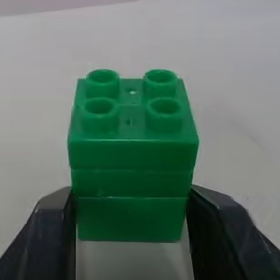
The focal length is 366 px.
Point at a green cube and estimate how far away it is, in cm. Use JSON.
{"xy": [132, 152], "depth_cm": 8.8}
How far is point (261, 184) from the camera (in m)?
0.121
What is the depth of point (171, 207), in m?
0.099
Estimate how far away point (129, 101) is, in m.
0.098
